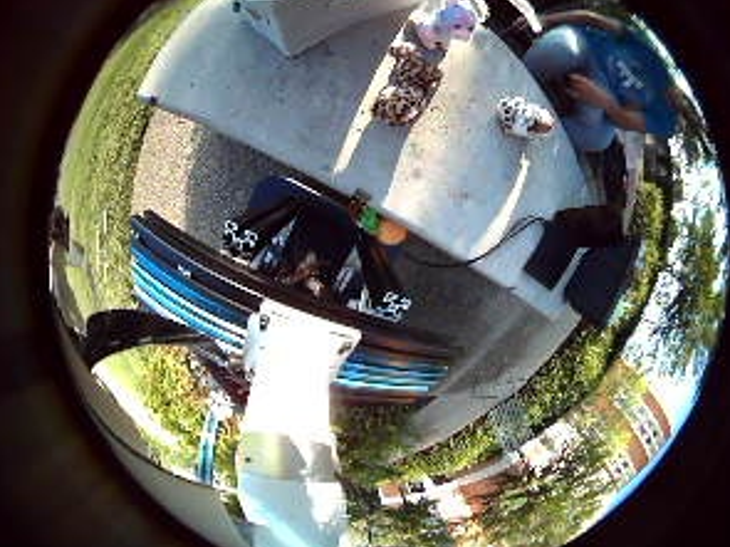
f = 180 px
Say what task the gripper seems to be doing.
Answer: Picking up or moving small objects on a table
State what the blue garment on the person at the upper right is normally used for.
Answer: Clothing the upper body
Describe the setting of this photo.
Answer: Outdoors, near grass, bushes and a building
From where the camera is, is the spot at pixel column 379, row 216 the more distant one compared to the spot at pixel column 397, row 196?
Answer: Yes.
